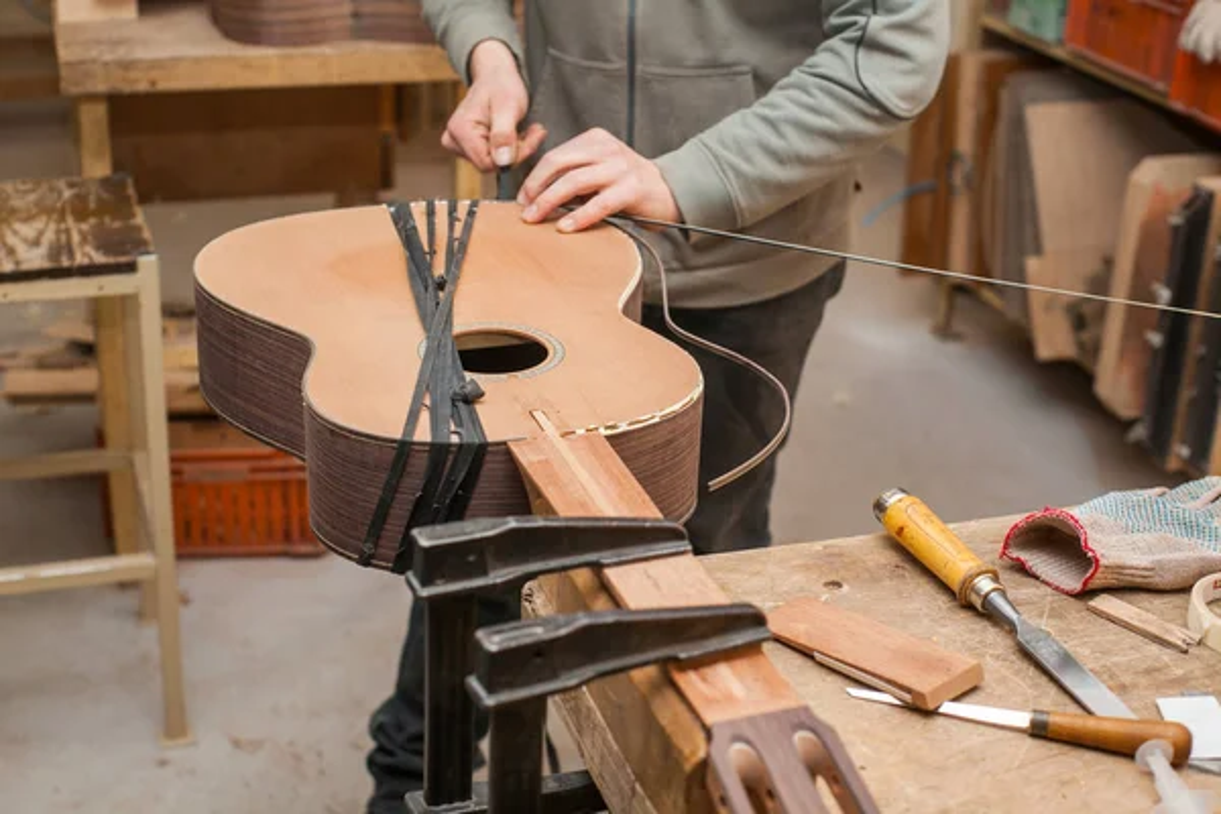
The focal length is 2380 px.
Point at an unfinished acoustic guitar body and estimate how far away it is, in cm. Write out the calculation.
Position in the image: (367, 353)
Edge pixels: (200, 332), (701, 385)
Size in the image = √((701 − 200)² + (385 − 332)²) = 504 px
Actual size ≈ 35.9 cm
Distance from the camera = focal length × actual size / size in the image = 2380 × 35.9 / 504 = 169.5 cm
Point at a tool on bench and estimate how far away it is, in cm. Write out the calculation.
Position in the image: (1065, 725)
Edge pixels: (849, 692), (1187, 745)
Size in the image = √((1187 − 849)² + (745 − 692)²) = 342 px
Actual size ≈ 22.1 cm
Distance from the camera = focal length × actual size / size in the image = 2380 × 22.1 / 342 = 153.8 cm
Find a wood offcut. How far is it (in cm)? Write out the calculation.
Position in the image: (876, 652)
Edge pixels: (770, 613), (973, 688)
Size in the image = √((973 − 770)² + (688 − 613)²) = 216 px
Actual size ≈ 14.7 cm
Distance from the camera = focal length × actual size / size in the image = 2380 × 14.7 / 216 = 162.0 cm
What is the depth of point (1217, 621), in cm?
164.7
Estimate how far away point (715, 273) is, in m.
2.106
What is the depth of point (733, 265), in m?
2.110
